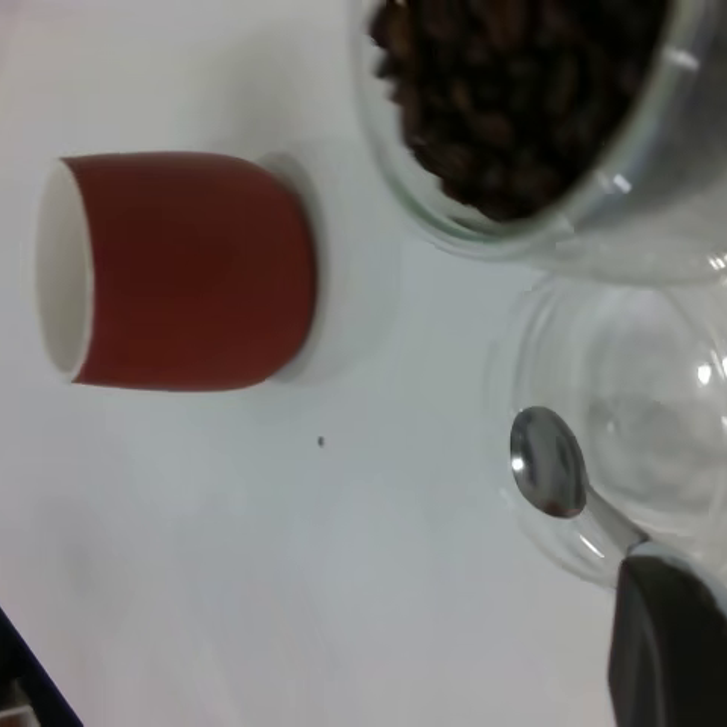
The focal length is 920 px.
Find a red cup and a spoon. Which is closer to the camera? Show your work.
Red cup: at (174, 258), depth ≈ 31.8 cm
Spoon: at (549, 468), depth ≈ 20.5 cm
Depths: 20.5 < 31.8
Closer to the camera: spoon
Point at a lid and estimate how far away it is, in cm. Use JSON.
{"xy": [697, 394], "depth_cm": 21.7}
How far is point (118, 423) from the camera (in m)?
0.569
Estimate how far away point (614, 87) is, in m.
0.147
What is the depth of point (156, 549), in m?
0.525
